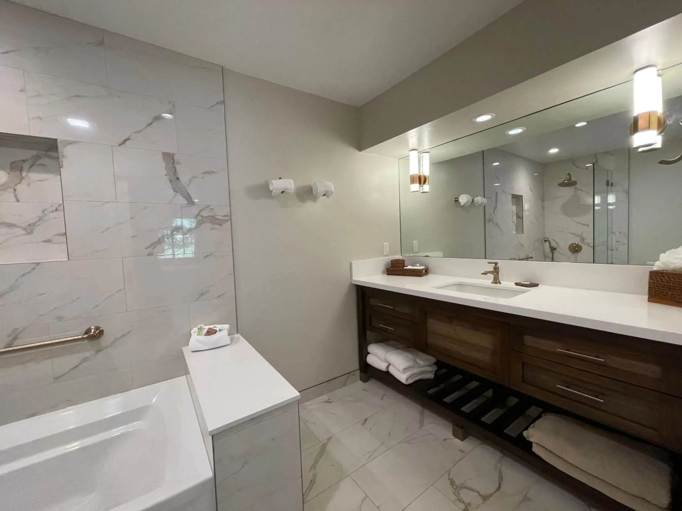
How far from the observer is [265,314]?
1.92 m

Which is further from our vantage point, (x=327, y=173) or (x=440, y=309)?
(x=327, y=173)

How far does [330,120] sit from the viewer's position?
2172mm

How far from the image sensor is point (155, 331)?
5.08 ft

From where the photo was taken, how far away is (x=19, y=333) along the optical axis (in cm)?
126

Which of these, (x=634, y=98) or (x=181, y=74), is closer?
(x=634, y=98)

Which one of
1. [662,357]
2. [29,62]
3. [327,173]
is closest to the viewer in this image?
[662,357]

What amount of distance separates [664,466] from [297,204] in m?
2.27

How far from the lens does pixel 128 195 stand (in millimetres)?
1459

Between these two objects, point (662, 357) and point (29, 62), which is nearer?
point (662, 357)

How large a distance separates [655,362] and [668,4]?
122 cm

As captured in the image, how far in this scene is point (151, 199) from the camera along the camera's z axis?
1515 mm

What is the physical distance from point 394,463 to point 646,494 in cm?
102

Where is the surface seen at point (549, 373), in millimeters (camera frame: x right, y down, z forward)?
(924, 522, 1209)

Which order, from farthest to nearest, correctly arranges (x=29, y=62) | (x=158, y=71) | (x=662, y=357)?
1. (x=158, y=71)
2. (x=29, y=62)
3. (x=662, y=357)

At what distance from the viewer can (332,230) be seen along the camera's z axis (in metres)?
2.20

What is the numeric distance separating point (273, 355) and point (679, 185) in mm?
2488

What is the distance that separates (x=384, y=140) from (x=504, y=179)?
97cm

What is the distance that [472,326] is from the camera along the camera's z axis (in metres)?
1.51

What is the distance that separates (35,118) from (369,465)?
95.0 inches

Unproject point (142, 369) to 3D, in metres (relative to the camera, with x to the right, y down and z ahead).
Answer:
(-1.11, 0.64, 1.52)

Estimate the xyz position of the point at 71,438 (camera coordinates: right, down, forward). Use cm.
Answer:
(-124, 84, 125)

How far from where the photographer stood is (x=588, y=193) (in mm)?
1645
